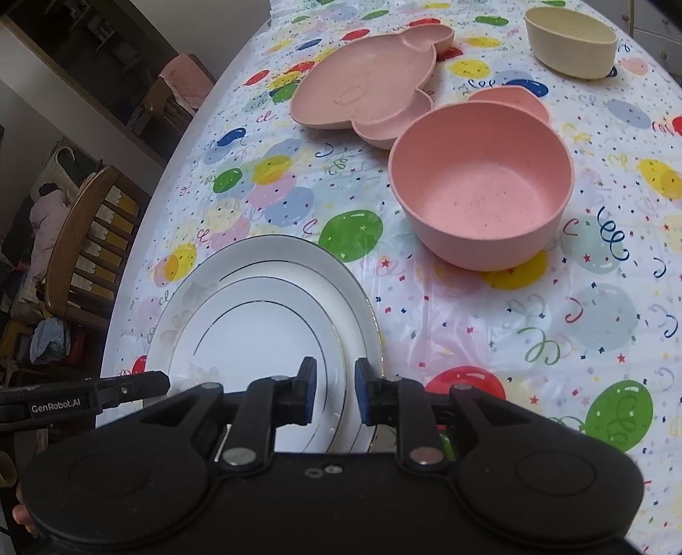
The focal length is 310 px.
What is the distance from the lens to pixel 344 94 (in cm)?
32.3

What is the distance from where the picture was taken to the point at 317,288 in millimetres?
210

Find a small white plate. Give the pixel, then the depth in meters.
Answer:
(256, 342), 0.225 meters

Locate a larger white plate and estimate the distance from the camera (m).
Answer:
[273,252], 0.230 m

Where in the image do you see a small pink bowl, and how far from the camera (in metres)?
[512,98], 0.217 metres

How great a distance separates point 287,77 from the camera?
41.1 centimetres

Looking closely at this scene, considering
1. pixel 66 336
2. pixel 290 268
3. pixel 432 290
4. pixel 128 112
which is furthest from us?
pixel 128 112

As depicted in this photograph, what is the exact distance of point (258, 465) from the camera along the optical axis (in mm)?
53

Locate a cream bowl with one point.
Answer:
[571,43]

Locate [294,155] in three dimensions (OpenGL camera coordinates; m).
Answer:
(-0.042, 0.141, -0.310)

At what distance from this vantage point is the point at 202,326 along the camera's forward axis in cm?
24.8

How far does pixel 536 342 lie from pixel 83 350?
2465mm

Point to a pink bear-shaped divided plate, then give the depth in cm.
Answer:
[367,86], 31.5 cm

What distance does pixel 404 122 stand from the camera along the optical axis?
25.1 centimetres

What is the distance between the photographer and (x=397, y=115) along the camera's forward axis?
0.842 feet

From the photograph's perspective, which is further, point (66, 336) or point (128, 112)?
point (128, 112)

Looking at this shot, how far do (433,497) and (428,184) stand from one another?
7.98 inches

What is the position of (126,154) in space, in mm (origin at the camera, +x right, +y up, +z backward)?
(-1418, 925, -1686)

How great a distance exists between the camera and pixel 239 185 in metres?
0.33

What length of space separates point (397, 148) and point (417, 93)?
0.350 feet

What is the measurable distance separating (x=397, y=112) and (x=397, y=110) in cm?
1.3

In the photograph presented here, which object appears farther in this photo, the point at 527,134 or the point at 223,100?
the point at 223,100
